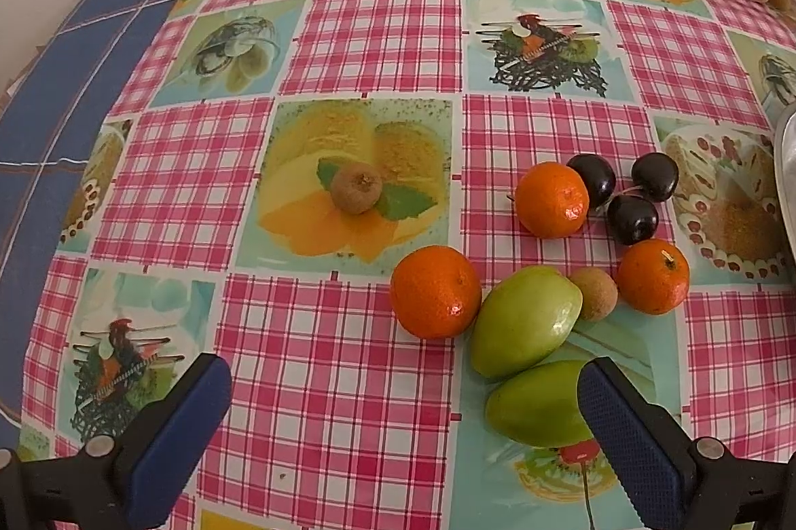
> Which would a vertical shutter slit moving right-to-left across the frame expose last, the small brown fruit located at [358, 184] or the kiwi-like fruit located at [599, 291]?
the small brown fruit
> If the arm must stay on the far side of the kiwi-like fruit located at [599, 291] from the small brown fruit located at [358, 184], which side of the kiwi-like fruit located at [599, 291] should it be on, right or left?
right
